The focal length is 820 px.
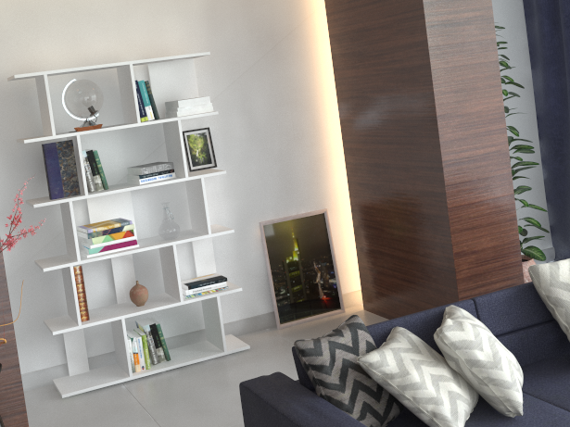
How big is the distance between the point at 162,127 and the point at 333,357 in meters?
2.47

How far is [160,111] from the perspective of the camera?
4954mm

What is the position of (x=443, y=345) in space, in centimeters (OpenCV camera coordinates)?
(56, 47, 306)

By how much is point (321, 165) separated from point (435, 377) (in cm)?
268

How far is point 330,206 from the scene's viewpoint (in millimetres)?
5574

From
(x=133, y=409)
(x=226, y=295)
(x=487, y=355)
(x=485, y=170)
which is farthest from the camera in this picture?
(x=226, y=295)

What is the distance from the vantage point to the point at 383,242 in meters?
5.22

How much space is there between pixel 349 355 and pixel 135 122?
7.26 ft

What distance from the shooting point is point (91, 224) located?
4.76 meters

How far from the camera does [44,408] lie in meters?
4.48

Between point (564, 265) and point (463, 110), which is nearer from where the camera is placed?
point (564, 265)

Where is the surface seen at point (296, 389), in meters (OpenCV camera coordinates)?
(0.04, 0.62, 3.01)

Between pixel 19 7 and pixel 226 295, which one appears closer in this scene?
pixel 19 7

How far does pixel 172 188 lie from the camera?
5.07 meters

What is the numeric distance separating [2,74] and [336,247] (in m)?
2.47

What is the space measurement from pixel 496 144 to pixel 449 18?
2.48 ft

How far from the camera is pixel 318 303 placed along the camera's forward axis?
5.53 meters

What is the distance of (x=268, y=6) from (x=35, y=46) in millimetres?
1532

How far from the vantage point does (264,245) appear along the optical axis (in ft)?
17.6

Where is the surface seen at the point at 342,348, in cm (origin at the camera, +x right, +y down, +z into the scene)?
(20, 48, 301)

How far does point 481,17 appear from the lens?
4.54 meters

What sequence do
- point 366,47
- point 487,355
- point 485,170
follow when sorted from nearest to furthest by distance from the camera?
point 487,355 < point 485,170 < point 366,47

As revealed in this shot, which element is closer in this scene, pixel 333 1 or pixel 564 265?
pixel 564 265
